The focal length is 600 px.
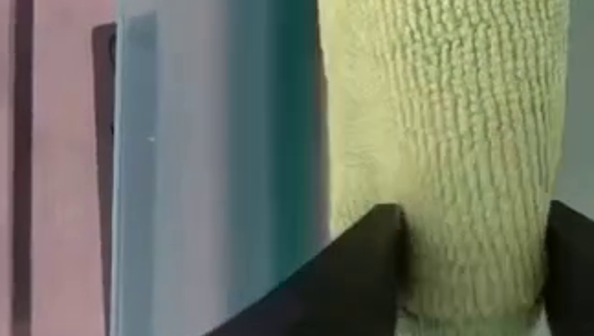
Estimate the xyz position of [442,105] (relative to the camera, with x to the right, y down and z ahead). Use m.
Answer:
(0.024, -0.010, 0.094)

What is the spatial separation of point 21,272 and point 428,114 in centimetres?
152.7

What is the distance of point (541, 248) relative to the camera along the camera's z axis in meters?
0.10

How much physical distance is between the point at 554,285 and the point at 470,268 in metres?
0.01

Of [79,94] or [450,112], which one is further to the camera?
[79,94]

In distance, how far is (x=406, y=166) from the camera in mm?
98

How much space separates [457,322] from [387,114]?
0.121 feet

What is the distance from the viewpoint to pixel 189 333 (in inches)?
5.38

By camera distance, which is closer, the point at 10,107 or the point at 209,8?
the point at 209,8

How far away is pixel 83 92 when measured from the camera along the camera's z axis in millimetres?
1346

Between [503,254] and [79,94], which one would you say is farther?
[79,94]

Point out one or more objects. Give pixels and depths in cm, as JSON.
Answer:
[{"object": "rolled green towel", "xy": [440, 48], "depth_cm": 9.2}]

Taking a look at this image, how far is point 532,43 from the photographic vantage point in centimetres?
9.1

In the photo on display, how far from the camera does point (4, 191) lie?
1.50 m

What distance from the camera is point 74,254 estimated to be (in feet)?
4.50

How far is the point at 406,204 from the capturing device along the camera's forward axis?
0.326ft

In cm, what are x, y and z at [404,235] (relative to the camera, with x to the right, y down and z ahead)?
(1.8, 1.2, 10.1)
